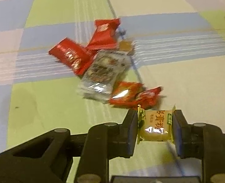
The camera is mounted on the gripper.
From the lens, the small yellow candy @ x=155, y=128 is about 14.4 centimetres away.
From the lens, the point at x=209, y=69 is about 31.0 centimetres away.
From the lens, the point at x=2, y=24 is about 40.4 centimetres away.
